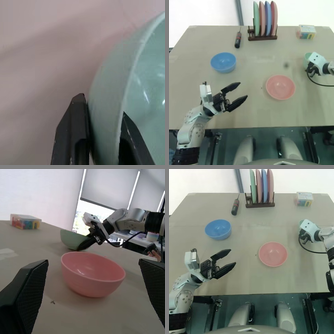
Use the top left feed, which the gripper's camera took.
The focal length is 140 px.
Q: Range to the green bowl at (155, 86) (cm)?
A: Around 14.3 cm.
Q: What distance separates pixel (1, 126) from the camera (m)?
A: Around 0.102 m.
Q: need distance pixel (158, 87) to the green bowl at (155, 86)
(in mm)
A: Around 4 mm.
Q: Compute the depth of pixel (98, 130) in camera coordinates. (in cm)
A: Around 6.4 cm.
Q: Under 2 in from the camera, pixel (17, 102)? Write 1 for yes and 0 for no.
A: 0
